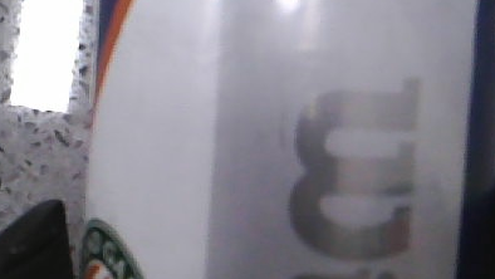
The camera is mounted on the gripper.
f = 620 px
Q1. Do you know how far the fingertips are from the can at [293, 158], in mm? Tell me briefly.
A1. Distance from the claw tips to the can at [293, 158] is estimated at 44 millimetres.

